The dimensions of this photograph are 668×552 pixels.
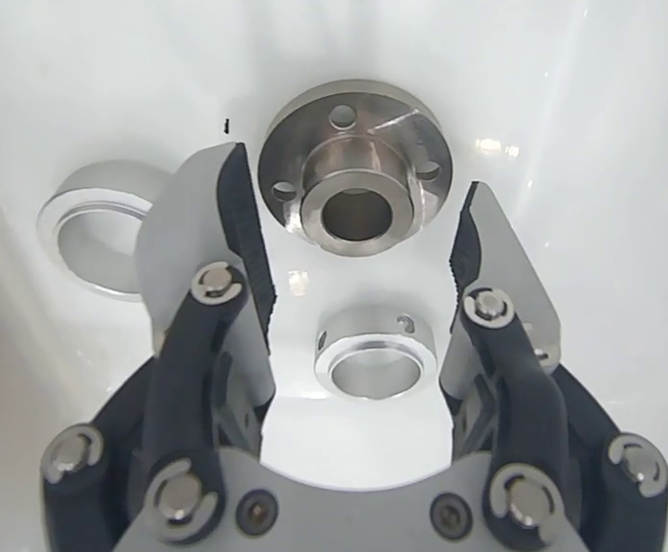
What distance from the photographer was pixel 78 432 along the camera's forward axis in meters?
0.079

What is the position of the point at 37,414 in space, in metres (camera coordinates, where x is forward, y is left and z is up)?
(0.207, 0.126, -0.058)

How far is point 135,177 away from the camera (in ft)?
0.449

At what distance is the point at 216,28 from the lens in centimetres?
10.8

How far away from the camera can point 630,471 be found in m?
0.074

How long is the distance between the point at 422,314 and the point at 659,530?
121mm

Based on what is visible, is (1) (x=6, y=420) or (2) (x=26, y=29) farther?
(1) (x=6, y=420)

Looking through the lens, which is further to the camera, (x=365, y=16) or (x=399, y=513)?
(x=365, y=16)

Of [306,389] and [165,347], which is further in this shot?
[306,389]

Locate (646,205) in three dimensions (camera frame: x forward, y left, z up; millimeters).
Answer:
(148, -106, 23)

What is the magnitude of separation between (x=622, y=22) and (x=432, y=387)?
0.172m

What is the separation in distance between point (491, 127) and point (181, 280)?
3.72 inches

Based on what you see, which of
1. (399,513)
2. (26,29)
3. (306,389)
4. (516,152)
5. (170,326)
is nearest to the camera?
(399,513)

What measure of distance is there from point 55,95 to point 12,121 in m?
0.017

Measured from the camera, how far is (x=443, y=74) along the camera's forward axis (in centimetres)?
11.6

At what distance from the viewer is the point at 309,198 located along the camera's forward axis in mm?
117

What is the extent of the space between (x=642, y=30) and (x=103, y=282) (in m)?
0.180

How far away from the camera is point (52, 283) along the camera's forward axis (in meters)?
0.177

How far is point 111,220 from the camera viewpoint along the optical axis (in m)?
0.152

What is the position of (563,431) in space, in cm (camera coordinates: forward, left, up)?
(7.3, -3.5, -2.4)

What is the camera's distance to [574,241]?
0.524ft

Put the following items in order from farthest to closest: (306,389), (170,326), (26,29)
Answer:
1. (306,389)
2. (26,29)
3. (170,326)

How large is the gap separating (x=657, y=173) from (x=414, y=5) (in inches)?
3.85
